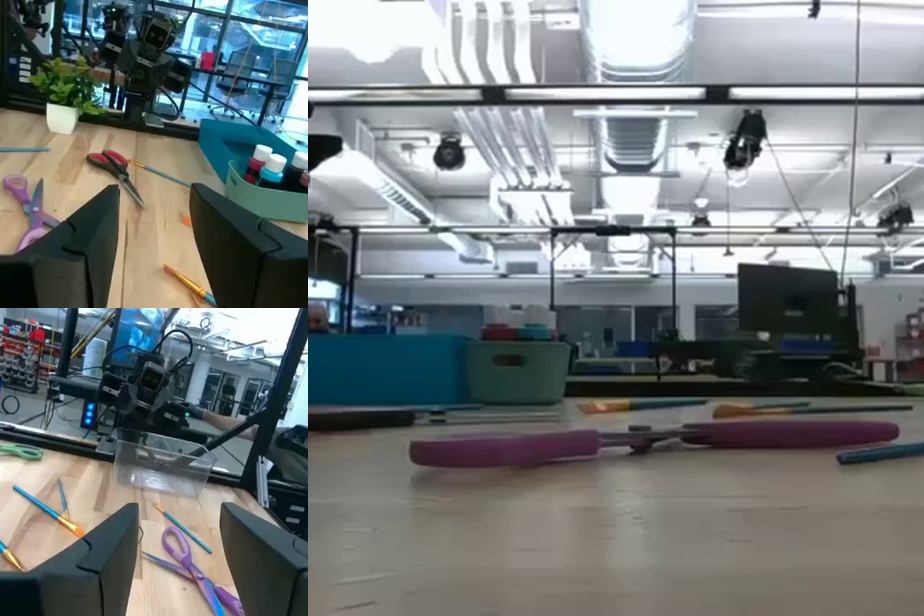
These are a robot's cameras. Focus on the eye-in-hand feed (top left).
### What's the straight-line gap from fingertip to the teal tray at (x=264, y=192)? A rough figure will do.
371 mm

### What's the spacing between the jaw tips and the paint bottles at (x=272, y=173)? A rough figure will do.
389 mm

